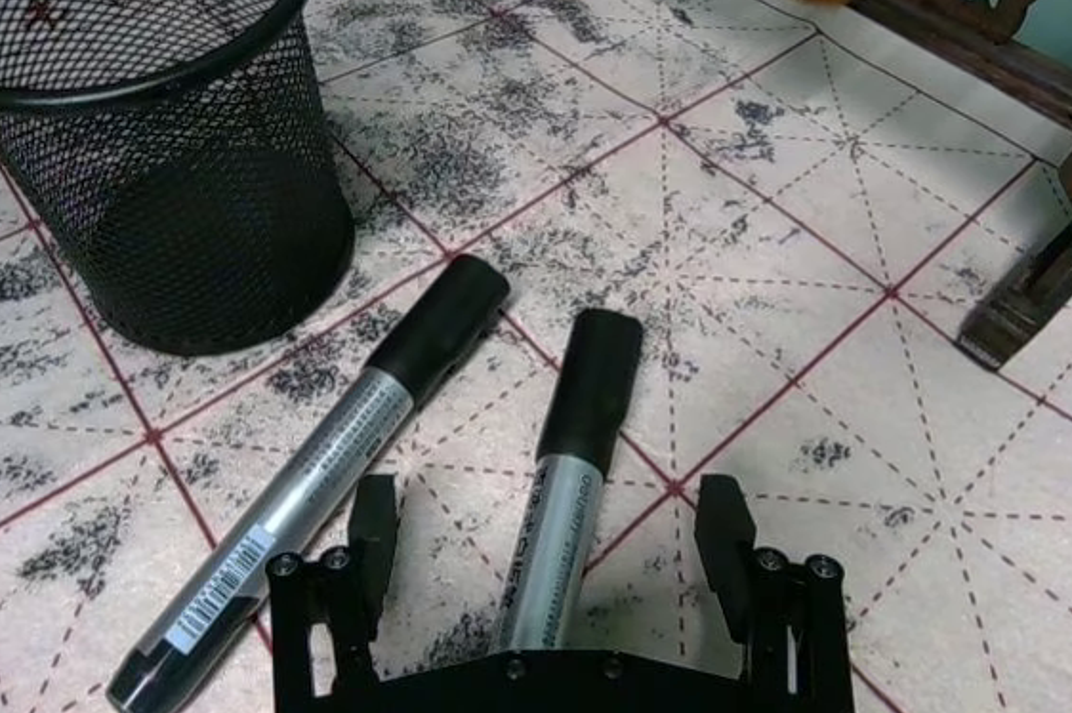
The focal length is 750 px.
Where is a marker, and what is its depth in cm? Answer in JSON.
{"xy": [193, 633], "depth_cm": 15.9}
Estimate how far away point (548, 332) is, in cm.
22.6
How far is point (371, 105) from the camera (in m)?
0.289
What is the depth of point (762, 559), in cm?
13.8
